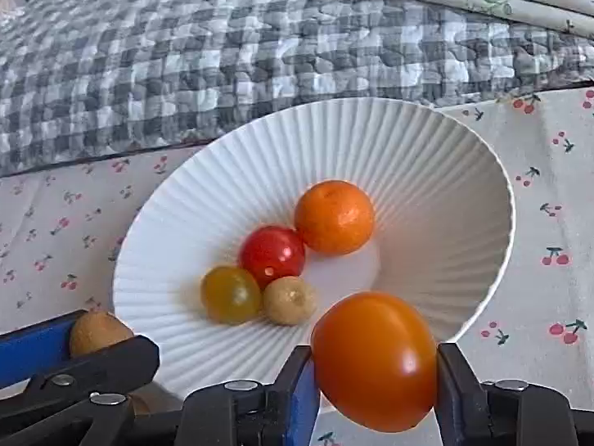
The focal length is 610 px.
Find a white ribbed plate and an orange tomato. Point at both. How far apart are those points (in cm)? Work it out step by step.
White ribbed plate: pixel (438, 187), depth ≈ 33.3 cm
Orange tomato: pixel (374, 349), depth ≈ 12.9 cm
Difference in the image plane ≈ 5.5 cm
Depth difference = 33.3 − 12.9 = 20.4 cm
Total distance = √(difference in the image plane² + depth difference²) = √(5.5² + 20.4²) = 21.1 cm
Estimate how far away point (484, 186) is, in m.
0.312
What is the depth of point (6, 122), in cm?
48.4
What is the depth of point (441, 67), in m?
0.409
